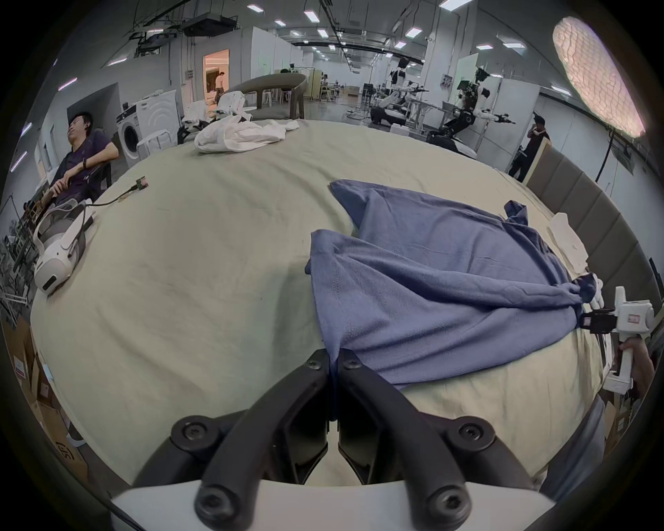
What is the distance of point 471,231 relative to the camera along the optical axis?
0.996 feet

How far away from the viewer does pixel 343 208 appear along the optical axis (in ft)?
0.944

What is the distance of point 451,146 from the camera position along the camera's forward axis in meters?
1.867

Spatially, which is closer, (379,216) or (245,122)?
(379,216)

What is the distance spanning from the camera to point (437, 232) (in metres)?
0.282

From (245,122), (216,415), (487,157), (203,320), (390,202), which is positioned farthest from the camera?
(487,157)

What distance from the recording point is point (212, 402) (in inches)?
4.58

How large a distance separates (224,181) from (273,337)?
320 mm

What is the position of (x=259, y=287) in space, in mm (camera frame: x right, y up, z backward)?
(-74, -22, -192)

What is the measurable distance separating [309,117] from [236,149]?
13.029ft

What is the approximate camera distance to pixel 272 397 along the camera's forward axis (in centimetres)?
6.4

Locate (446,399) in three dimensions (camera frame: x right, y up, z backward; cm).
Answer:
(10.9, -12.7, -13.7)

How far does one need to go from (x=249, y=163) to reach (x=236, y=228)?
9.12 inches

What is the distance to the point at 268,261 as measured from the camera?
213 mm

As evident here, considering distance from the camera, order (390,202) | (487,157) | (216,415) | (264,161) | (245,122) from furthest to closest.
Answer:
1. (487,157)
2. (245,122)
3. (264,161)
4. (390,202)
5. (216,415)

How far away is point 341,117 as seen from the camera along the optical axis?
133.90 inches

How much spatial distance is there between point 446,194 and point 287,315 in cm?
42.4

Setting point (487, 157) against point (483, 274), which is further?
point (487, 157)

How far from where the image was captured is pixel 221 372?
13.4 centimetres

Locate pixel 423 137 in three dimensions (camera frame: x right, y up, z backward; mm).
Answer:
(1669, 2367, -2864)

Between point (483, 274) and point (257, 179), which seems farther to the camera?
point (257, 179)

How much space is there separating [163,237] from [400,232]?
351mm

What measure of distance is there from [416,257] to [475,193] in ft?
1.325
